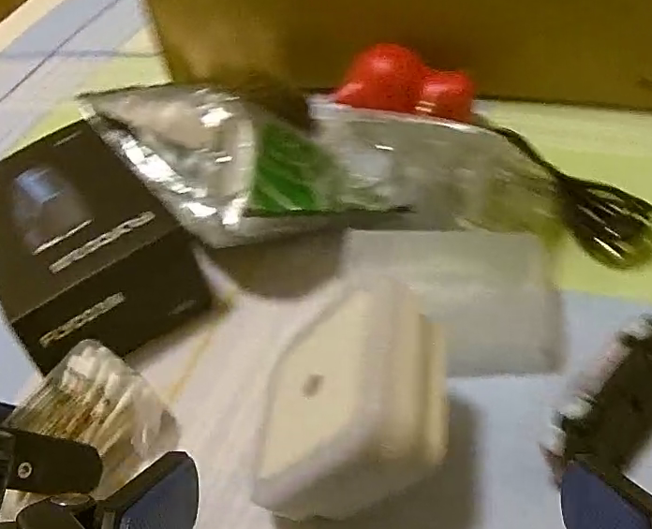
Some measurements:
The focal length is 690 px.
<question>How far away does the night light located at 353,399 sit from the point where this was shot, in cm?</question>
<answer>It's 18.2 centimeters away.</answer>
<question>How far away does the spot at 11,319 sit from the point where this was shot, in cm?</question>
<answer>24.5 centimeters, roughly.</answer>
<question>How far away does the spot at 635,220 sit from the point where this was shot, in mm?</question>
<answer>263 millimeters.</answer>
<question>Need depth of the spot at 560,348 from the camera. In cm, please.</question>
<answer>Somewhere near 24.8 centimeters.</answer>
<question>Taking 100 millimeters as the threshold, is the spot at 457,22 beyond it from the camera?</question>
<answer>Yep.</answer>
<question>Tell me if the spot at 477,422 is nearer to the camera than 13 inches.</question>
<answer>Yep.</answer>
